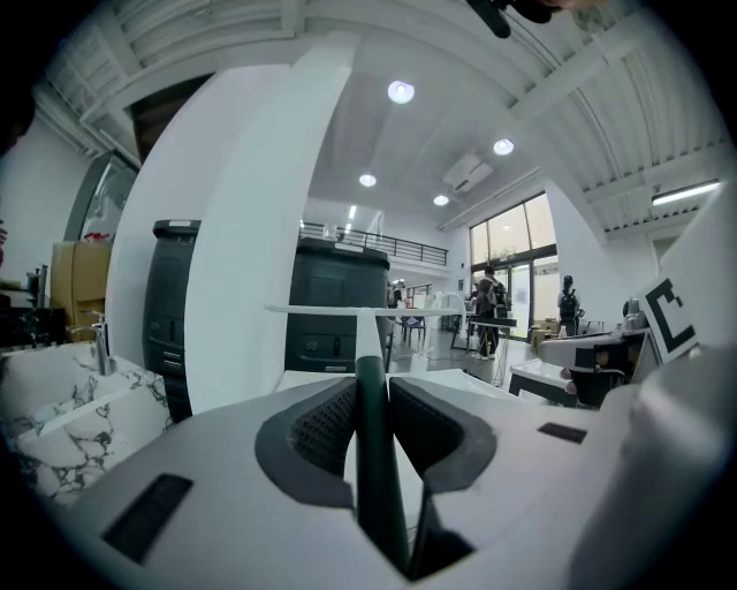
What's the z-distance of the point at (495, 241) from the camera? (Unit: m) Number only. 5.165
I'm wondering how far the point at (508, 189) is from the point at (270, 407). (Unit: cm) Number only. 633.5
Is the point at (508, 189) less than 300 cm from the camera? No.
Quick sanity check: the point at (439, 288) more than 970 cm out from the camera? No.
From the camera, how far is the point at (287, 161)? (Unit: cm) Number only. 35.8
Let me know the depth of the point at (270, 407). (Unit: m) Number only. 0.061
